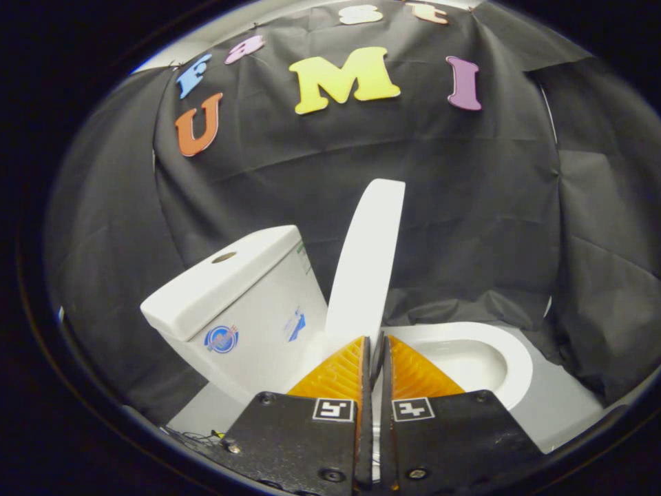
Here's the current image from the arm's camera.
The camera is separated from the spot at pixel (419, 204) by 83.5 cm.
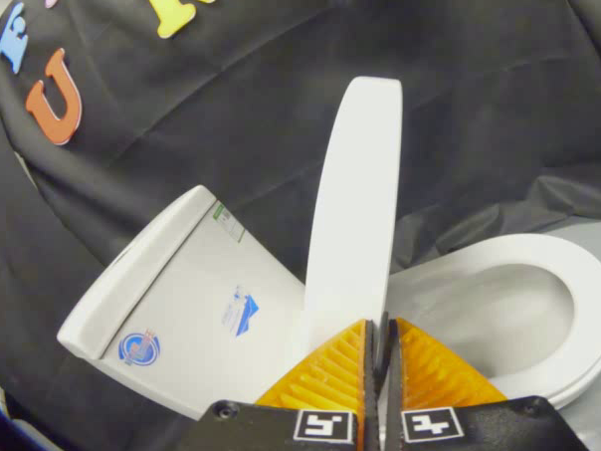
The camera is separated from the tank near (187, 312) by 37.5 cm.
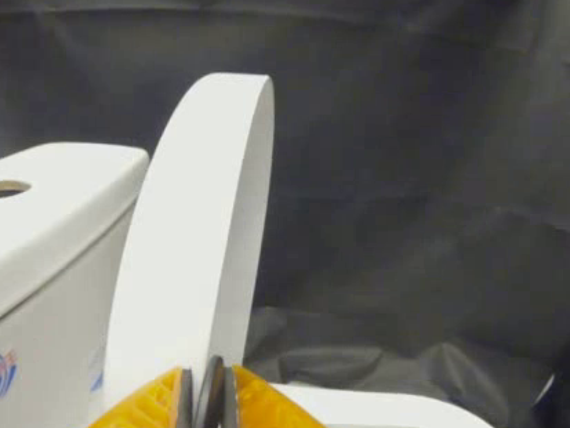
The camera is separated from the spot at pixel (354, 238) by 101.8 cm.
